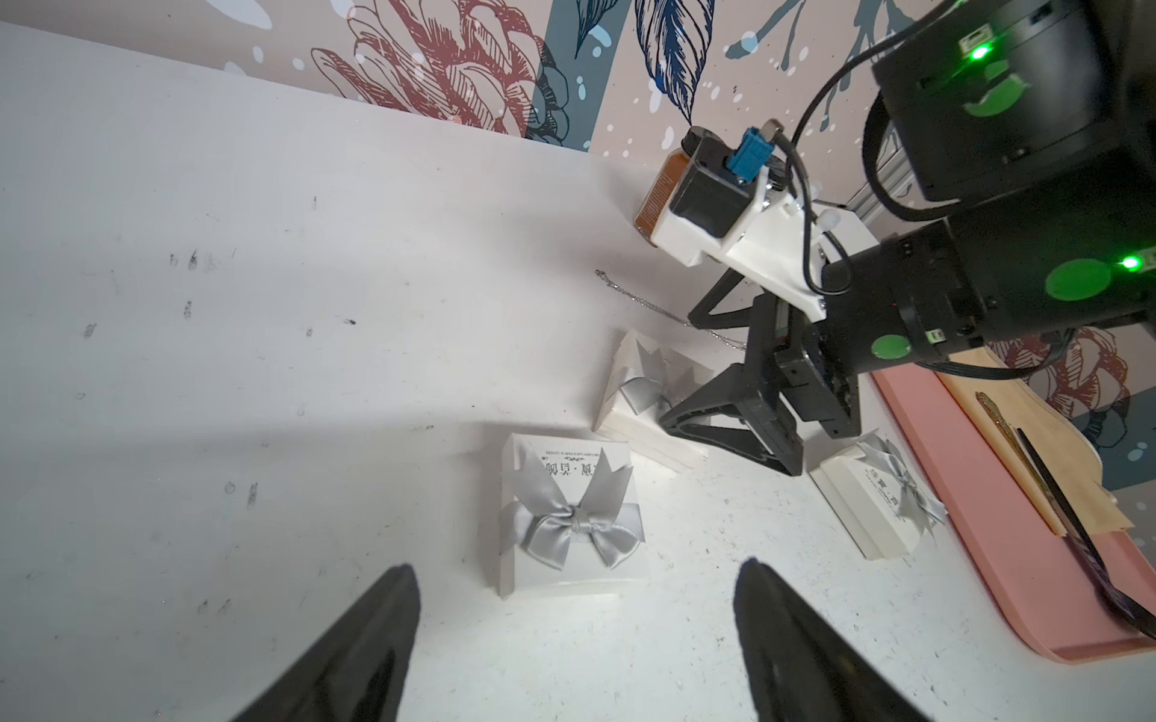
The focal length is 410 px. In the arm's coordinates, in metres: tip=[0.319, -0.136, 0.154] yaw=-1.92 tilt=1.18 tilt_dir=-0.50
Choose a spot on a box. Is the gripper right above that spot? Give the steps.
Box: pixel (620, 425)
Spot straight below the gripper: (472, 646)
Offset right in the picture: about 0.075 m
Offset up in the picture: about 0.116 m
Picture right, in the arm's axes = (cos(yaw), sin(yaw)) = (cos(-1.92), sin(-1.92)) = (-0.342, -0.940)
Picture up, in the arm's axes = (-sin(yaw), cos(yaw)) = (0.940, -0.342)
Move = offset right * picture right + offset up * picture up = 0.075 * (-0.342, -0.940) + 0.116 * (0.940, -0.342) = (0.083, -0.110) m
Goal = tip + move = (0.319, -0.136) + (0.083, -0.110) = (0.402, -0.246) m
Distance to move = sqrt(0.083^2 + (-0.110)^2) = 0.138 m
Lined up (within 0.02 m)? 0.138 >= 0.02, so no
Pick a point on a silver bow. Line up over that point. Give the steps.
Silver bow: pixel (543, 520)
Spot straight below the gripper: (472, 646)
Offset right in the picture: about 0.021 m
Offset up in the picture: about 0.046 m
Picture right, in the arm's axes = (cos(yaw), sin(yaw)) = (cos(-1.92), sin(-1.92)) = (-0.342, -0.940)
Picture up, in the arm's axes = (-sin(yaw), cos(yaw)) = (0.940, -0.342)
Move = offset right * picture right + offset up * picture up = 0.021 * (-0.342, -0.940) + 0.046 * (0.940, -0.342) = (0.036, -0.035) m
Goal = tip + move = (0.319, -0.136) + (0.036, -0.035) = (0.355, -0.171) m
Distance to move = sqrt(0.036^2 + (-0.035)^2) = 0.050 m
Lined up before the move (within 0.02 m)? 0.050 >= 0.02, so no
